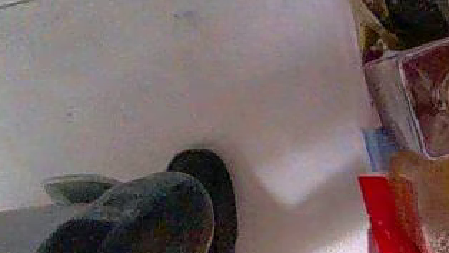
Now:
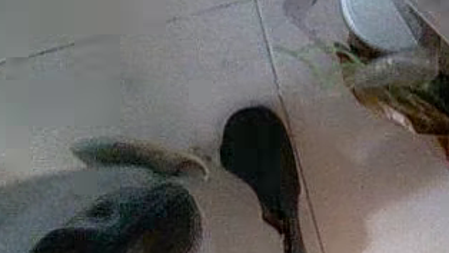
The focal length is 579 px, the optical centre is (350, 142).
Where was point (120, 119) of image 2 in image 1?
[179, 54]
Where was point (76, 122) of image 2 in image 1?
[133, 56]
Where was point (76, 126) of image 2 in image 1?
[133, 61]
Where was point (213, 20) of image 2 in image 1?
out of view
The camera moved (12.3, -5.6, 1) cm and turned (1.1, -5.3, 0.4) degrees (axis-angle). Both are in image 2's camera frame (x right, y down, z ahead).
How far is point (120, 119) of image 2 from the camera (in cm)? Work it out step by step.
Same point in image 1: (179, 54)
Lens distortion: small
Without the rotation = (179, 54) rotated by (-1.1, 5.3, -0.4) degrees = (236, 68)
Disparity in x = 236 - 120 = 116 px
Pixels from centre = 236 - 350 = -114 px
Depth = (focal length * move right - pixels from centre * move ahead) / disparity = (579 * 12.3 - (-114) * 1) / 116 = (7121.7 - (-114)) / 116 = 7235.7 / 116 = 62.4 cm
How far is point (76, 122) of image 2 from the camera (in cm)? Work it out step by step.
Same point in image 1: (133, 56)
Lens distortion: small
Without the rotation = (133, 56) rotated by (-1.1, 5.3, -0.4) degrees = (192, 71)
Disparity in x = 192 - 76 = 116 px
Pixels from centre = 192 - 350 = -158 px
Depth = (focal length * move right - pixels from centre * move ahead) / disparity = (579 * 12.3 - (-158) * 1) / 116 = (7121.7 - (-158)) / 116 = 7279.7 / 116 = 62.8 cm
